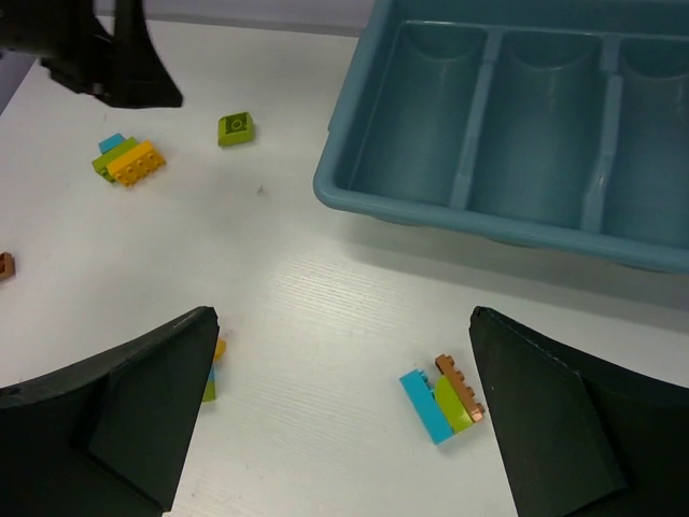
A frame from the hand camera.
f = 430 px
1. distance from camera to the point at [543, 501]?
9.5 cm.
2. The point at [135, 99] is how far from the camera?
37.2 cm.
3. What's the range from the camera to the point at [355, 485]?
38.7 cm.
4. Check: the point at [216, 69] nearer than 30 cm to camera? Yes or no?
No.
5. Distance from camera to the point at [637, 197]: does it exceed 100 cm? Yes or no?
No.
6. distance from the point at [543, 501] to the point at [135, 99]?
40.8 cm.
